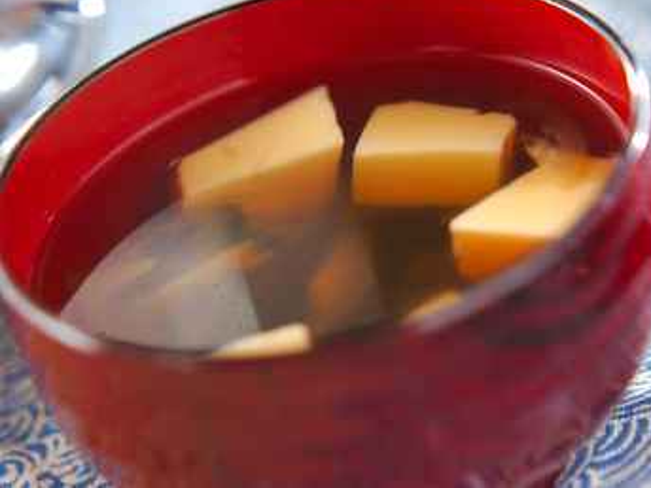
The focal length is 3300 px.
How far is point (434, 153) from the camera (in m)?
0.59
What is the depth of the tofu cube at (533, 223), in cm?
56.7
